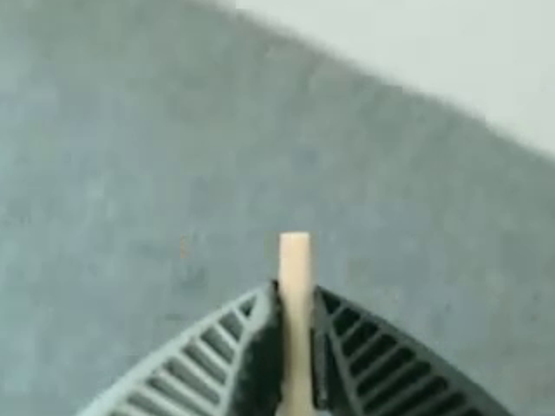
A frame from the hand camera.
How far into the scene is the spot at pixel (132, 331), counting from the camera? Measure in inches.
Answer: About 13.0 in from the camera.
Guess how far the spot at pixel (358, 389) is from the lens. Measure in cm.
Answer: Looks like 10.4 cm.
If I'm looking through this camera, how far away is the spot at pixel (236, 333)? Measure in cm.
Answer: 11.8 cm from the camera.
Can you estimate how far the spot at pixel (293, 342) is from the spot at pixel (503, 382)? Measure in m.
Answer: approx 0.243 m
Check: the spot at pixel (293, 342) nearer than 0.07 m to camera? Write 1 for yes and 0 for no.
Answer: 0
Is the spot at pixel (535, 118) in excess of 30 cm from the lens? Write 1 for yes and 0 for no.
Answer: 1
